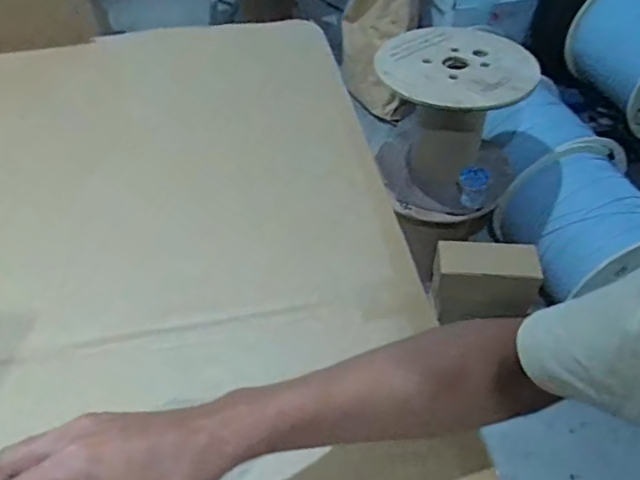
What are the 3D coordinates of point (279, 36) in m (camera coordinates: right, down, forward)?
(-0.073, -0.367, 0.969)

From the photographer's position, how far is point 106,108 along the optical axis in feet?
2.327

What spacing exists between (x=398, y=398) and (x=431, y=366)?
3.7 centimetres

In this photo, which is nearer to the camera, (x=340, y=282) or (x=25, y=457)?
(x=25, y=457)

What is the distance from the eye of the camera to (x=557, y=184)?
1.306m

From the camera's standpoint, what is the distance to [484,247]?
118.4cm

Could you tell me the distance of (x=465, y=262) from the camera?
44.89 inches

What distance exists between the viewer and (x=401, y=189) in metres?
1.278

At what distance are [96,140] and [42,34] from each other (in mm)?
454

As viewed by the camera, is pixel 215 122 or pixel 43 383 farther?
pixel 215 122

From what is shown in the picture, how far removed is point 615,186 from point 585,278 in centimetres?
28.2

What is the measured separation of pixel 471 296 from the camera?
3.948 feet

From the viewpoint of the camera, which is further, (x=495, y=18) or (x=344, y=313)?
(x=495, y=18)

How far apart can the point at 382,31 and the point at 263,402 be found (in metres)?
1.803

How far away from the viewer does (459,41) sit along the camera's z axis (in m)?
1.241

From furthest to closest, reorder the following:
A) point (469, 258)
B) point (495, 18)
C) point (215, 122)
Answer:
1. point (495, 18)
2. point (469, 258)
3. point (215, 122)

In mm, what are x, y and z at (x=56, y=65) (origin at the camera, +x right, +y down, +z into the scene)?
(-380, -252, 776)

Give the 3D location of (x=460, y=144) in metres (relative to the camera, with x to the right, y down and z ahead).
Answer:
(0.324, -0.221, 1.246)

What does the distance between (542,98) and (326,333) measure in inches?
48.75

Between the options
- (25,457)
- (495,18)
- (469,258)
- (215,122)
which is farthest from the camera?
(495,18)

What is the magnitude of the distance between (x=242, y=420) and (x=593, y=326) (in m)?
0.232

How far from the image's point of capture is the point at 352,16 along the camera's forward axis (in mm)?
1890

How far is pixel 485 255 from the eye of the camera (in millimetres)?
1161
